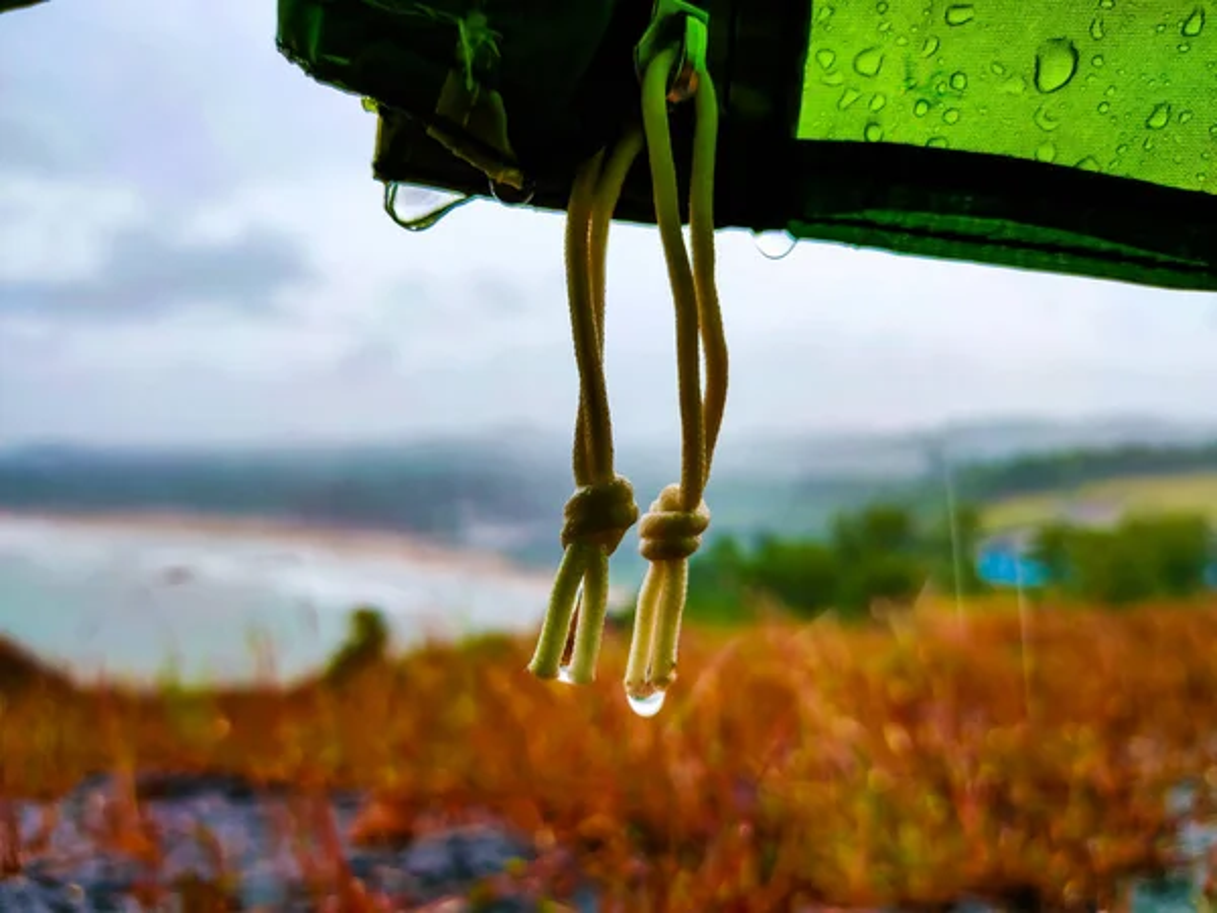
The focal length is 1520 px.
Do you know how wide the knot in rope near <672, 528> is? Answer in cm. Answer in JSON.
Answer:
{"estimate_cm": 1.0}
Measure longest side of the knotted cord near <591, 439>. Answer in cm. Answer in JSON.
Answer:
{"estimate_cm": 8.1}
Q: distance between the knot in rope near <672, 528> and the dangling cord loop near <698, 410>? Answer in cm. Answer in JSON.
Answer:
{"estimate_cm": 1.6}
